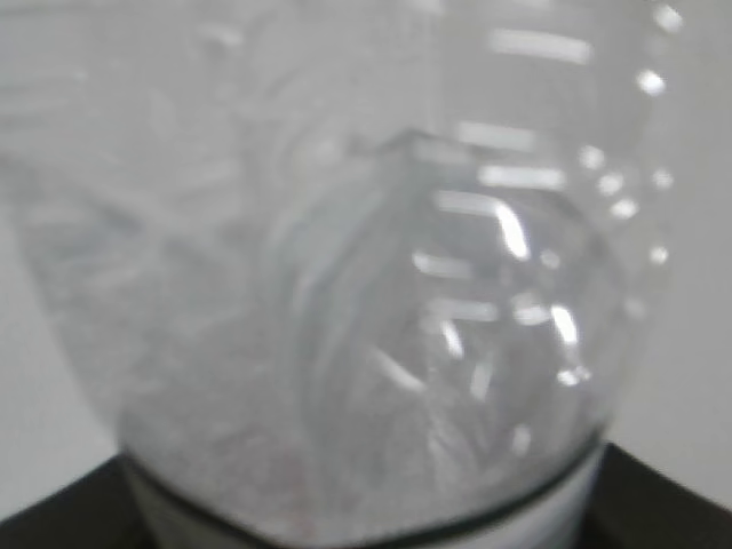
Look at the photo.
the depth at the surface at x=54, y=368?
0.251 metres

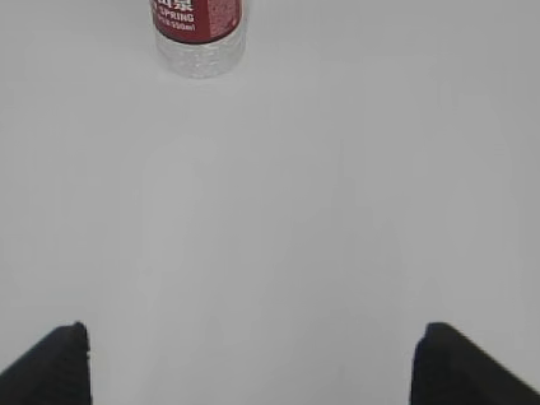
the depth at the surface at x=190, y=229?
0.369 metres

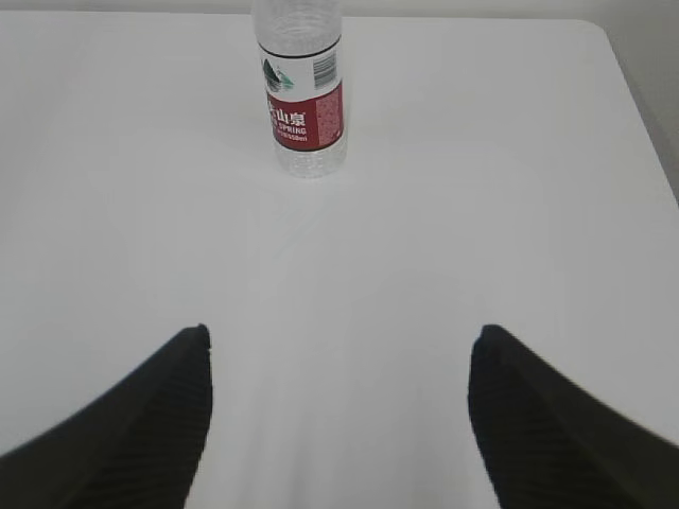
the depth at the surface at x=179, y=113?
0.511 metres

